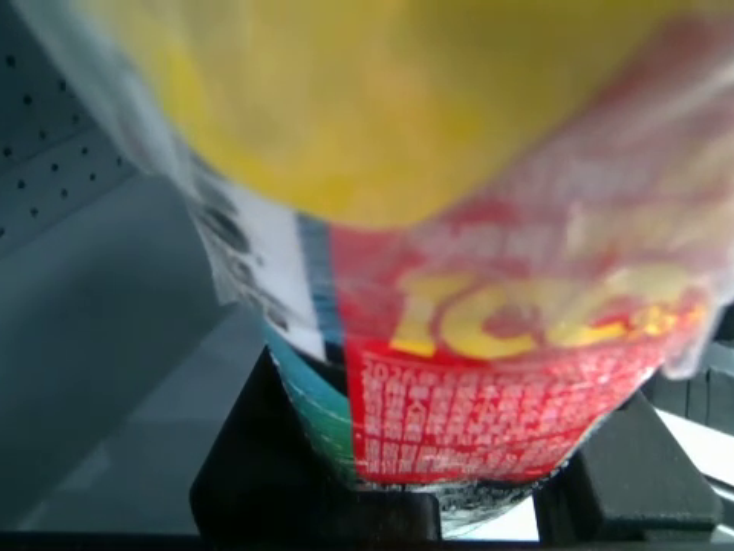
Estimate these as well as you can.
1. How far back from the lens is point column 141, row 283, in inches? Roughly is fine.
about 14in
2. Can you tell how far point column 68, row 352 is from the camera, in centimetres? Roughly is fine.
about 30cm
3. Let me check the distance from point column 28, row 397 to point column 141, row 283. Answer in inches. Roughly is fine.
about 4in
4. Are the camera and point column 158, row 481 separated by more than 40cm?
no
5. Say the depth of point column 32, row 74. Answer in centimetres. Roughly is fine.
about 30cm
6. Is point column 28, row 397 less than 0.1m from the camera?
no
